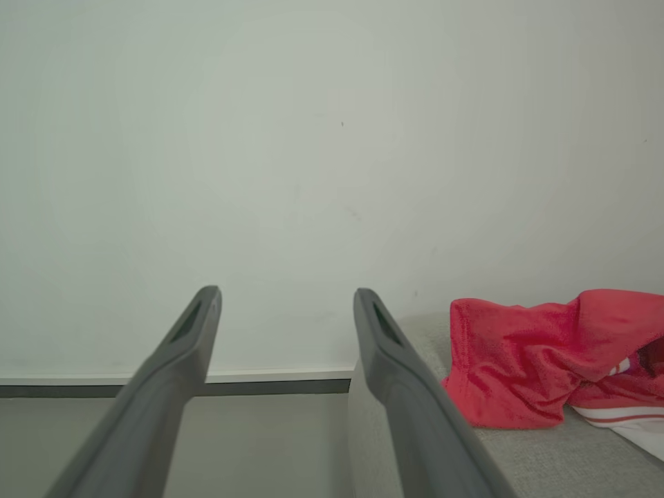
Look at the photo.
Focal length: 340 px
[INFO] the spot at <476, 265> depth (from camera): 72 centimeters.
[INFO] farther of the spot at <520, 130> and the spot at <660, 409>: The spot at <520, 130>.
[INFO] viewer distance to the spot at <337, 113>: 61 centimeters.
